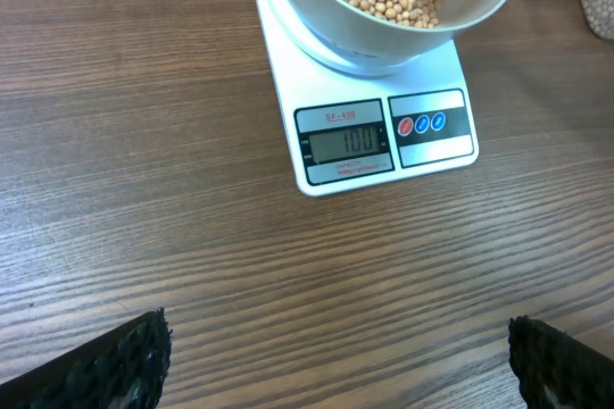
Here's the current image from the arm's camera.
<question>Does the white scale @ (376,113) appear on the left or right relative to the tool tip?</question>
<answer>right</answer>
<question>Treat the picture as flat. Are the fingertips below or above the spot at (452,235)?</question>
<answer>below</answer>
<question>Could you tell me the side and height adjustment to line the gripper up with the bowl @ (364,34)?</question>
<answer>right 0.9 cm, up 6.7 cm</answer>
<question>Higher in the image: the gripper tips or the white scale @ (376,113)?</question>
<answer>the white scale @ (376,113)</answer>
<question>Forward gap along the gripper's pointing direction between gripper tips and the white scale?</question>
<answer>20.6 cm</answer>
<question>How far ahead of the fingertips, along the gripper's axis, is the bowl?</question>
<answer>15.9 cm</answer>
